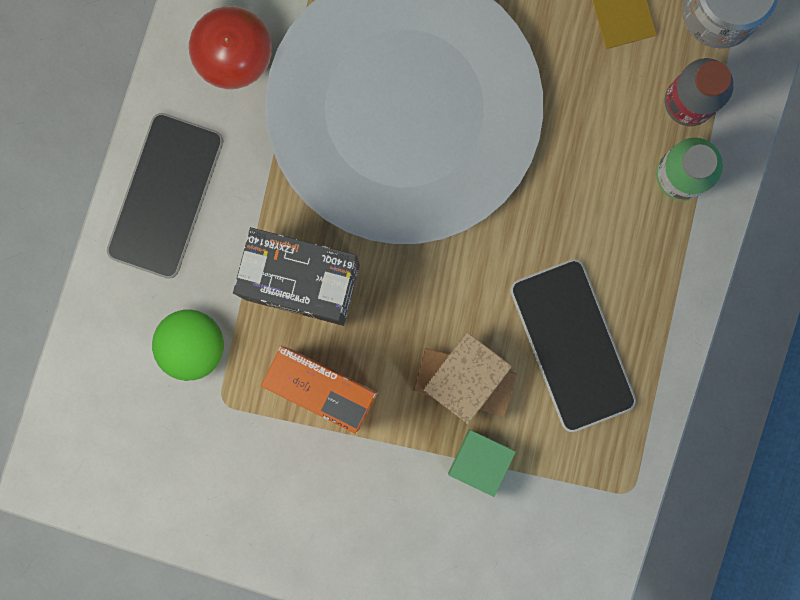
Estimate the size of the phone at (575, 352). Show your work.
True span ≈ 15.3 cm
Edges: (543, 270), (602, 420)
Apparent span = √((602 - 543)² + (420 - 270)²) = 161 px
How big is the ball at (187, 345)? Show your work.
True span ≈ 6.5 cm
Edges: (152, 345), (223, 345)
Apparent span = 223 - 152 = 71 px
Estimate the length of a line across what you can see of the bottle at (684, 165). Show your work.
True span ≈ 5.0 cm
Edges: (669, 150), (708, 189)
Apparent span = √((708 - 669)² + (189 - 150)²) = 55 px
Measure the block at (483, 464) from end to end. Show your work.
True span ≈ 4.7 cm
Edges: (458, 452), (504, 474)
Apparent span = √((504 - 458)² + (474 - 452)²) = 51 px
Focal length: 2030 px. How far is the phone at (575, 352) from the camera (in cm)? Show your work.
Distance = focal length × true span / apparent span = 2030 × 15.3 / 161 = 192.9 cm
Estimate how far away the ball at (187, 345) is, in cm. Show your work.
Distance = focal length × true span / apparent span = 2030 × 6.5 / 71 = 185.8 cm
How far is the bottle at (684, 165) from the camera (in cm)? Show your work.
Distance = focal length × true span / apparent span = 2030 × 5.0 / 55 = 184.5 cm
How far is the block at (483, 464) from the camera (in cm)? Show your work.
Distance = focal length × true span / apparent span = 2030 × 4.7 / 51 = 187.1 cm
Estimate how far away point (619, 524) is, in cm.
191.6
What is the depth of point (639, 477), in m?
1.918
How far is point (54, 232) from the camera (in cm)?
265.6
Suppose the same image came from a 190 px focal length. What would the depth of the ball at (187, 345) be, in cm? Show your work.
Distance = focal length × true span / apparent span = 190 × 6.5 / 71 = 17.4 cm
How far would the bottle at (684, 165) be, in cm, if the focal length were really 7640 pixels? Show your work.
Distance = focal length × true span / apparent span = 7640 × 5.0 / 55 = 694.5 cm
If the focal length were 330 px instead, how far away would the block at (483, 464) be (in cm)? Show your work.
Distance = focal length × true span / apparent span = 330 × 4.7 / 51 = 30.4 cm
